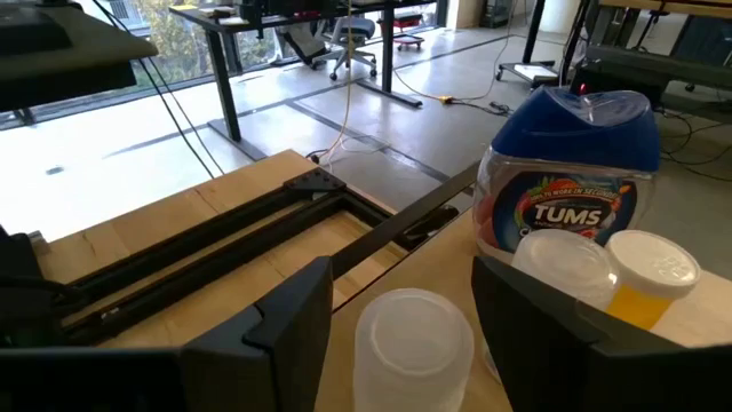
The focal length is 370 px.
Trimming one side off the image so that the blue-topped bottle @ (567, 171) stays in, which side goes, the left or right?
Left.
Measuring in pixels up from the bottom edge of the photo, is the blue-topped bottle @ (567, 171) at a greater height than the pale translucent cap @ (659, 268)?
Yes.
